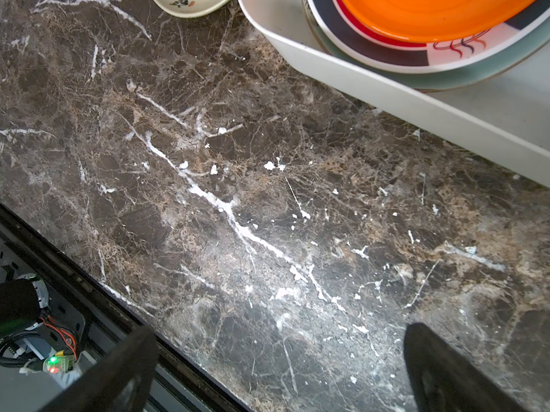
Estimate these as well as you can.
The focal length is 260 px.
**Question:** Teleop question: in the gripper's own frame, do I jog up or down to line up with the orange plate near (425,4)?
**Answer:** up

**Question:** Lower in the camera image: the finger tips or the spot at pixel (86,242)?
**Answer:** the finger tips

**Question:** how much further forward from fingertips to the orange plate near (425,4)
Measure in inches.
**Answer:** 5.7 inches

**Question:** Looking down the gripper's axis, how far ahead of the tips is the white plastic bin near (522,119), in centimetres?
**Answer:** 12.2 centimetres

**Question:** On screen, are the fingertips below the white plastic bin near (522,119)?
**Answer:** yes

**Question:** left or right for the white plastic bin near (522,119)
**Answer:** right

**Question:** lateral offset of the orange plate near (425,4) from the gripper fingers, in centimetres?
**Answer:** right by 9.9 centimetres

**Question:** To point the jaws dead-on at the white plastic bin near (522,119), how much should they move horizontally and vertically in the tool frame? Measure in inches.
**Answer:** right by 6.8 inches, up by 1.9 inches

